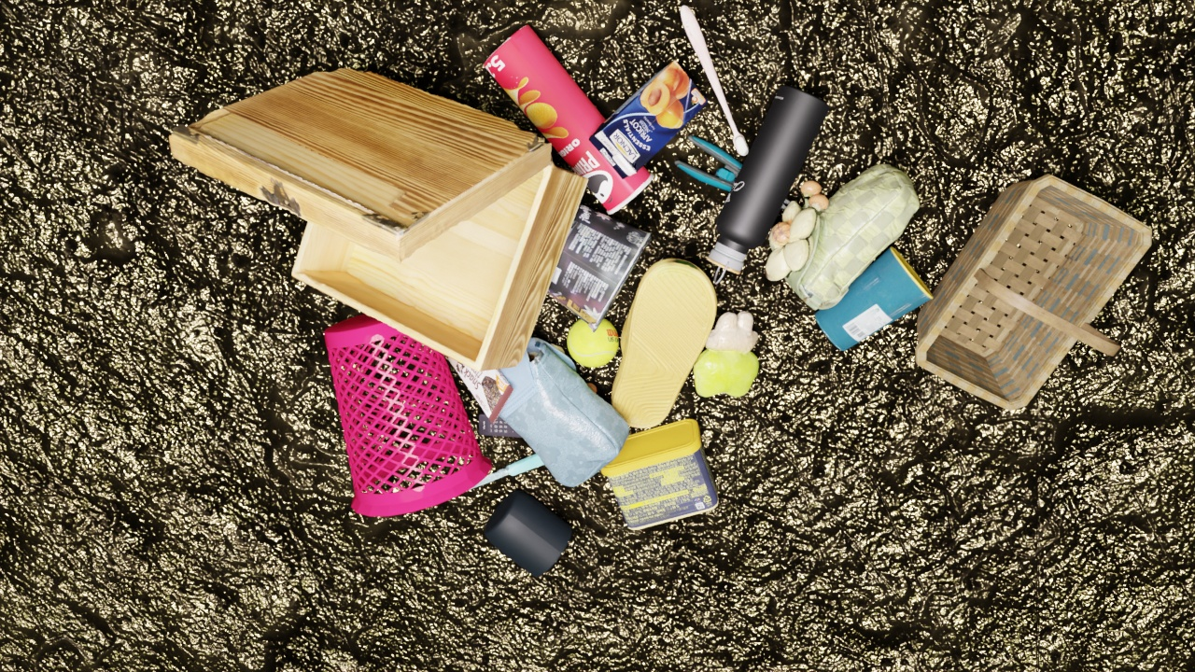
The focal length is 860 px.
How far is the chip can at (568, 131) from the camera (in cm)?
98.2
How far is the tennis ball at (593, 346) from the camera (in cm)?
108.0
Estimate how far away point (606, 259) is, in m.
0.954
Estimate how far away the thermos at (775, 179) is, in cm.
97.9
